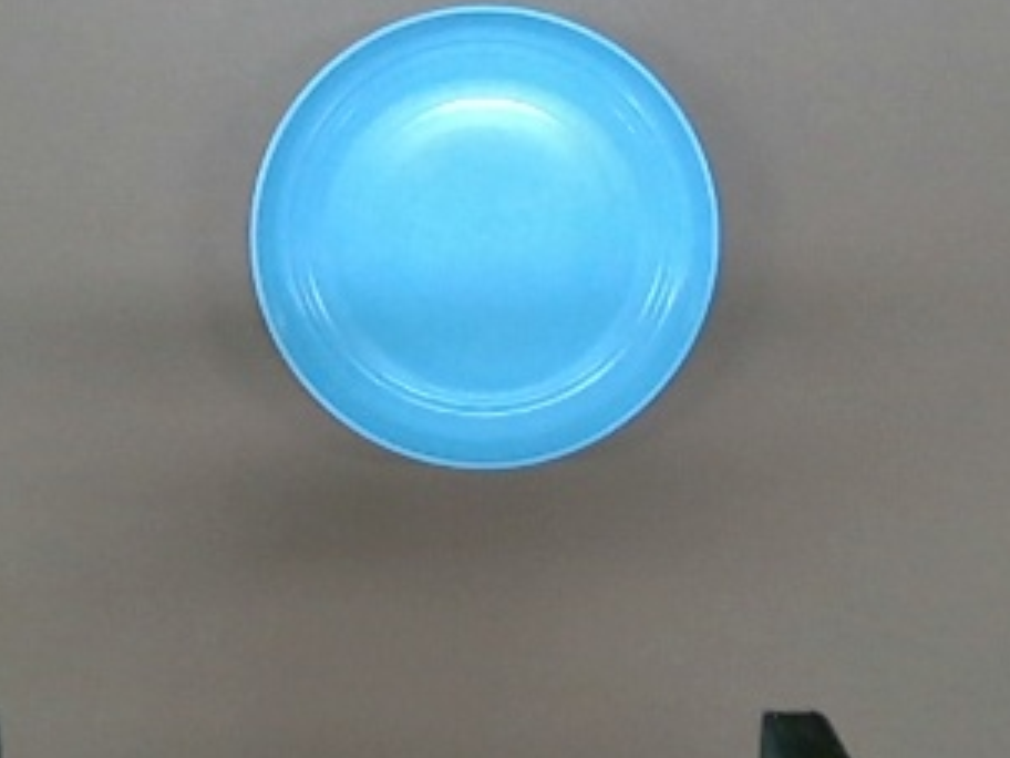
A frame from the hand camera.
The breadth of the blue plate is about 19.6 cm.
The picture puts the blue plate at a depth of 56.2 cm.
